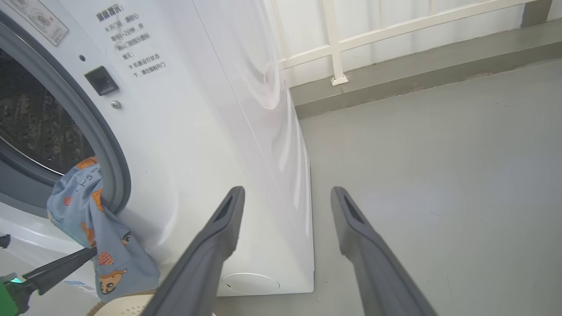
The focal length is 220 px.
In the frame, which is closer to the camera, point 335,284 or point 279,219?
point 279,219

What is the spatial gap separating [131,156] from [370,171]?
54.7cm

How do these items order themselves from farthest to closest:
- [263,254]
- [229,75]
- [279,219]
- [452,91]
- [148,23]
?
[452,91]
[263,254]
[279,219]
[229,75]
[148,23]

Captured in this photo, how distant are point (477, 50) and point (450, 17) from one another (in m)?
0.166

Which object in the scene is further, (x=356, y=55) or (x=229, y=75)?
(x=356, y=55)

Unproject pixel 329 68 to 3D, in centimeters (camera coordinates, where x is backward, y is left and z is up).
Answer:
(-91.6, -20.4, 37.9)

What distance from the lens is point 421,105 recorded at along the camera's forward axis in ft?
2.415

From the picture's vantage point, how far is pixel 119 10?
132 mm

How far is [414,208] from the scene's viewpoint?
473 millimetres

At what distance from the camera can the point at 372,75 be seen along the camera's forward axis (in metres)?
0.879

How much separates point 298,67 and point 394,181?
0.614 meters

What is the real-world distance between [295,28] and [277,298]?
0.842 meters

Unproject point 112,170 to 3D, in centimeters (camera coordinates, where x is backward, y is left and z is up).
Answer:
(-24.8, 19.6, -1.4)

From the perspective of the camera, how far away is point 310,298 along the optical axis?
0.403 meters

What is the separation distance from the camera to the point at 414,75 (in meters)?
0.781

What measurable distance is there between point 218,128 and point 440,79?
0.910 m

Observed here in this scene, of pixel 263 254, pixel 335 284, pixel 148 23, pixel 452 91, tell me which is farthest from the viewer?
pixel 452 91

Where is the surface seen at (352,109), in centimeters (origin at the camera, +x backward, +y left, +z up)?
(-86.4, -28.3, 19.4)

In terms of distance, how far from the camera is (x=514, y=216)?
15.21 inches

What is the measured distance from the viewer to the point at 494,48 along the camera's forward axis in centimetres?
74.6

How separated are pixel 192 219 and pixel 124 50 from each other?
191 millimetres

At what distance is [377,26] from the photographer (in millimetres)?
791

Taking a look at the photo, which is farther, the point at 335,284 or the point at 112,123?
the point at 335,284
